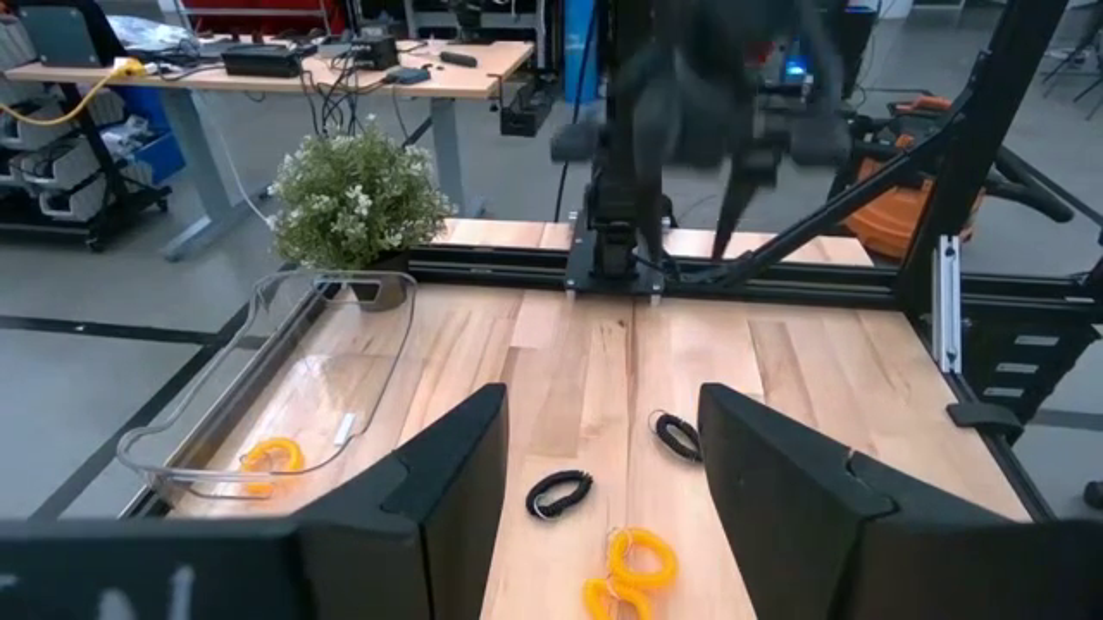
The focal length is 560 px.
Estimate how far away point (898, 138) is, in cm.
215.9
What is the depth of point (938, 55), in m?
3.893
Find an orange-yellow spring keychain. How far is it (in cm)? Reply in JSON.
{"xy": [626, 584], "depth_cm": 41.3}
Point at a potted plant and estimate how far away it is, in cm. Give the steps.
Pixel: (366, 209)
Edges: (272, 191), (445, 196)
Size in pixels = √((445 - 272)² + (196 - 191)²) = 173 px
True size ≈ 18.3 cm
Distance = focal length × true size / size in pixels = 560 × 18.3 / 173 = 59.2 cm
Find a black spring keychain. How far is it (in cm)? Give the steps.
Pixel: (545, 510)
Edges: (529, 513), (585, 473)
Size in pixels = √((585 - 529)² + (513 - 473)²) = 69 px
True size ≈ 6.0 cm
Distance = focal length × true size / size in pixels = 560 × 6.0 / 69 = 48.7 cm
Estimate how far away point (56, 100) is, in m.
2.248
